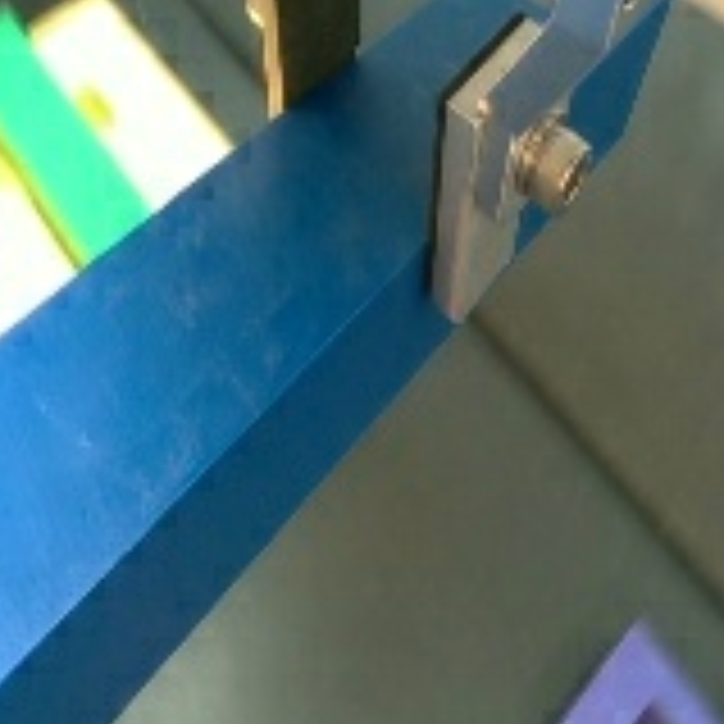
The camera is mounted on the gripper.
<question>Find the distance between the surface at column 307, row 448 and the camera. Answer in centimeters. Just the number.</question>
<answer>12.4</answer>
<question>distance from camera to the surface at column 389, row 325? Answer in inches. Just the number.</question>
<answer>5.0</answer>
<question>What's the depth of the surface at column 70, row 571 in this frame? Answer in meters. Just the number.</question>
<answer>0.092</answer>
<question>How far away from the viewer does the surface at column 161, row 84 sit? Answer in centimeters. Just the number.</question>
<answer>40.8</answer>
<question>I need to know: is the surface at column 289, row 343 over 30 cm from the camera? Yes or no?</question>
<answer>no</answer>
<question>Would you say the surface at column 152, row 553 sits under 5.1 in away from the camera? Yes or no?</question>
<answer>yes</answer>
